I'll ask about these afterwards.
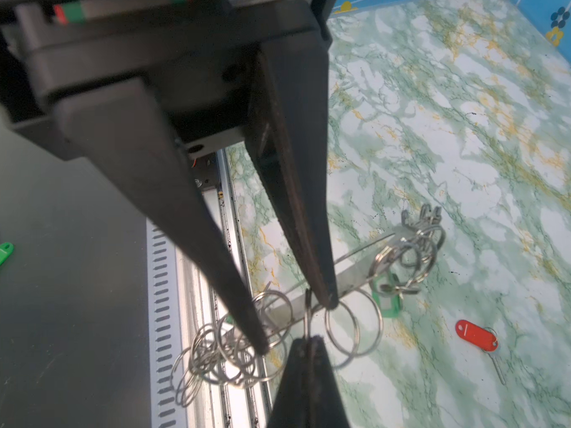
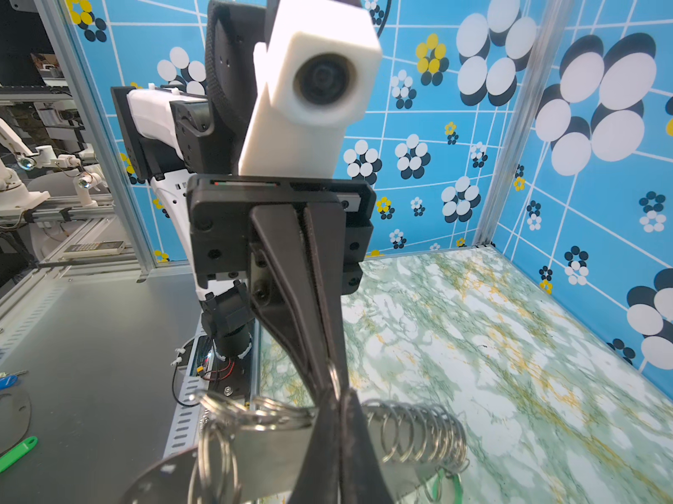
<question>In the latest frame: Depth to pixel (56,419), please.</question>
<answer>45.4 cm.</answer>
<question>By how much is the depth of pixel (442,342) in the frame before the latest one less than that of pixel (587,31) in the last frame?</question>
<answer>25.5 cm.</answer>
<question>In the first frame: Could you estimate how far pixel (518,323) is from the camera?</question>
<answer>35.7 cm.</answer>
